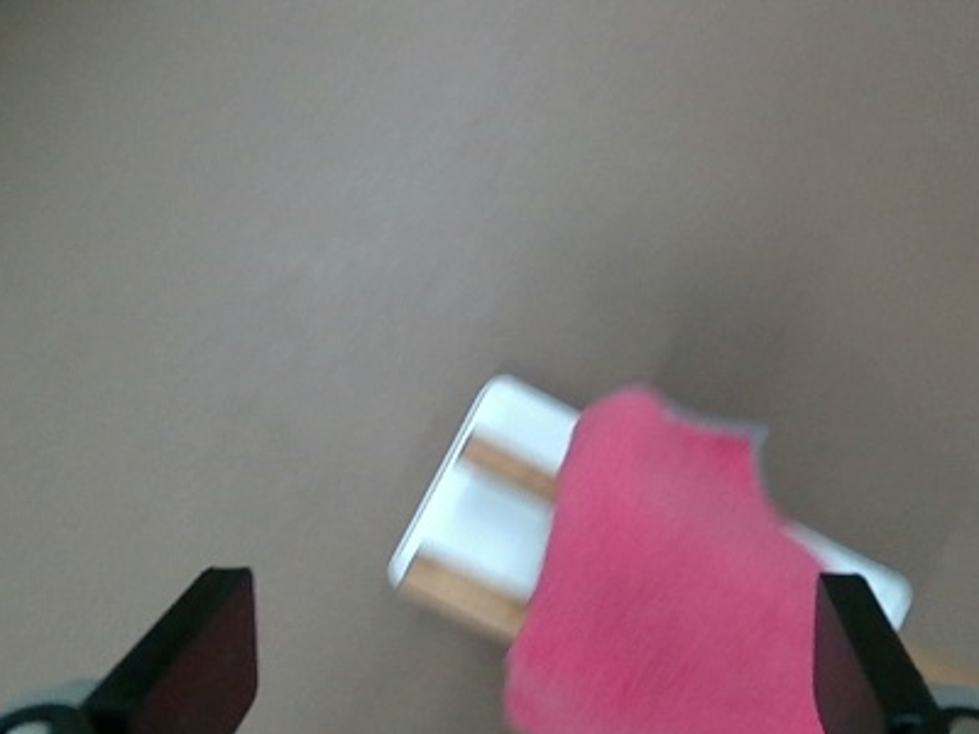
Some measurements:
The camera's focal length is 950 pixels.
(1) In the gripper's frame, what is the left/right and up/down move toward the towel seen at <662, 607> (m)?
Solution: Right 0.031m; down 0.082m.
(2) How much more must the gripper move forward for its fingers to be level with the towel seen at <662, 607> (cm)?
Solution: Approx. 15.5cm.
